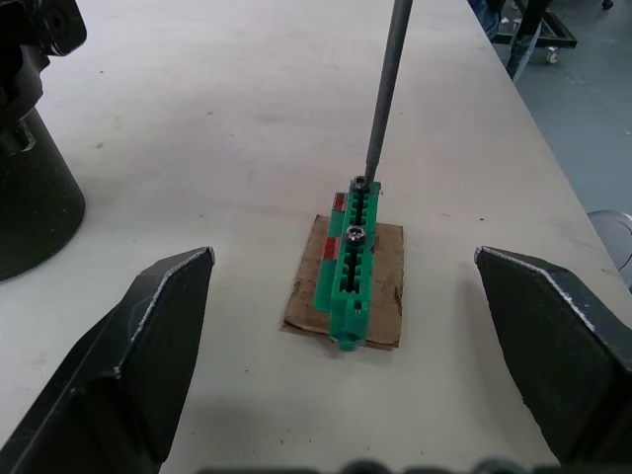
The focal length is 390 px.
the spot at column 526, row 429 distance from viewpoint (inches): 3.1
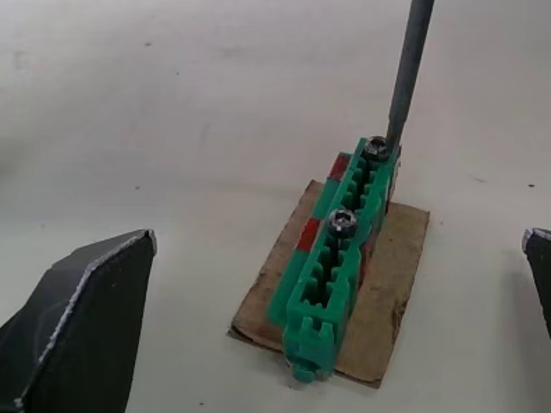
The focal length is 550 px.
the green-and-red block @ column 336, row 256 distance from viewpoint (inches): 3.5
